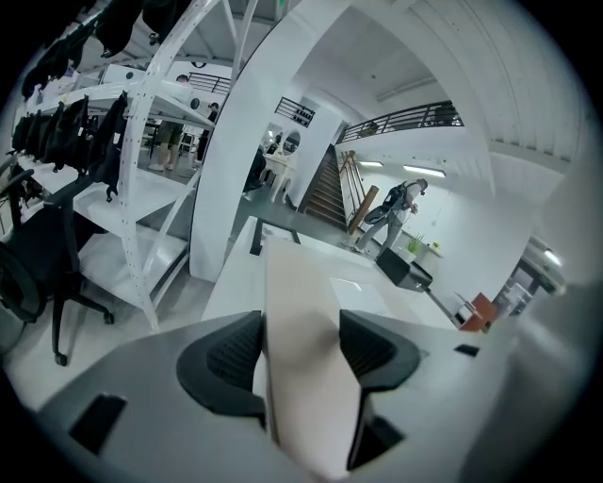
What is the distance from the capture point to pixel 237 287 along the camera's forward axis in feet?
0.609

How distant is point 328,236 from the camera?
2.660 meters

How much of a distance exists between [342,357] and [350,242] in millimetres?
3043

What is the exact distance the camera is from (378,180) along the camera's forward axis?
4060 mm

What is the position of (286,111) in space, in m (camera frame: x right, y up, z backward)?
(-0.532, 5.003, -4.317)

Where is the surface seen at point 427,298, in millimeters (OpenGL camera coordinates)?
(536, -240, -462)

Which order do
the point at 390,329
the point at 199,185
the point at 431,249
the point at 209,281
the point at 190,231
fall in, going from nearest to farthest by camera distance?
the point at 390,329 → the point at 199,185 → the point at 190,231 → the point at 209,281 → the point at 431,249

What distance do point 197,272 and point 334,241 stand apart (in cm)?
216.0

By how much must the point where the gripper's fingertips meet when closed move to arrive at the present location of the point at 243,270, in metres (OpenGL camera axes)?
(-0.100, 0.008, -0.108)

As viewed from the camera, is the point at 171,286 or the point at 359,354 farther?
the point at 171,286

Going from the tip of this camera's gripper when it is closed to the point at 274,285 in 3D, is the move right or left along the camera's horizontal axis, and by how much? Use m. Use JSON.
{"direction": "left", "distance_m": 0.028}

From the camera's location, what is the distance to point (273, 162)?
253.8 cm

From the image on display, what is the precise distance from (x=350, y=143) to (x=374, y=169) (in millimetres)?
1281

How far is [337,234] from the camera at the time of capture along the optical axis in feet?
9.794

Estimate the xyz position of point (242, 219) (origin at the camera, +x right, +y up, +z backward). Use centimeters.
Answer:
(-78.9, 30.8, -183.7)

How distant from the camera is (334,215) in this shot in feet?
11.627

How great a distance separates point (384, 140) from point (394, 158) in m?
0.734

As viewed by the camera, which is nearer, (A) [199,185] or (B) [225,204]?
(A) [199,185]

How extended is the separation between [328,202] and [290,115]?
13.530 feet

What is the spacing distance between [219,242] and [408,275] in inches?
42.60

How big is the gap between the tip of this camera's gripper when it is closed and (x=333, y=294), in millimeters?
25

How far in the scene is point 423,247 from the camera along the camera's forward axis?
8.184ft

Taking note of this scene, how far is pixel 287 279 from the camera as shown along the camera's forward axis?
0.115m

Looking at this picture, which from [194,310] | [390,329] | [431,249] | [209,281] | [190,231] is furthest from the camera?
[431,249]

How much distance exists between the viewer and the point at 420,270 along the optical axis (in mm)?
530

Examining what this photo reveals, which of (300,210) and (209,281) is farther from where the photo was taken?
(300,210)

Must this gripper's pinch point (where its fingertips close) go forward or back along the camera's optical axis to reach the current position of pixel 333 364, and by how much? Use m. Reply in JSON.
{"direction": "back", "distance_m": 0.034}
